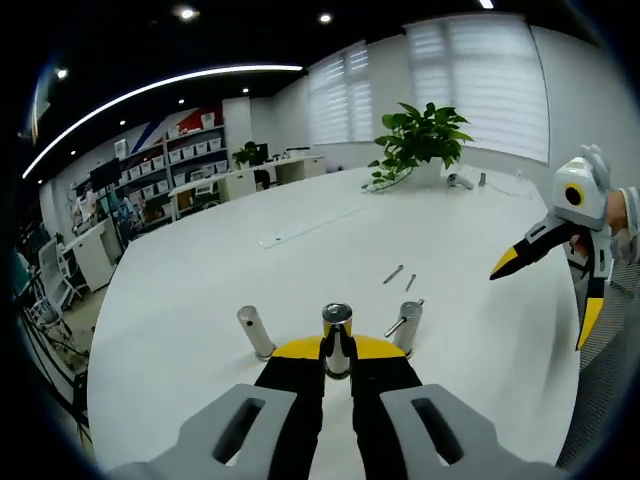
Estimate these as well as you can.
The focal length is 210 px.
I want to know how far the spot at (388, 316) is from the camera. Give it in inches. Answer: 9.4 in.
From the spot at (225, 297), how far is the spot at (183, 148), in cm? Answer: 484.1 cm.
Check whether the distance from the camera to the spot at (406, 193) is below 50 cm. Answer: No.
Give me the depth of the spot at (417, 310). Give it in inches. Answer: 6.3 in.
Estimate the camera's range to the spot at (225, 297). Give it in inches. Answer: 11.4 in.
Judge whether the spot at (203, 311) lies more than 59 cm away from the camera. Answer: No.
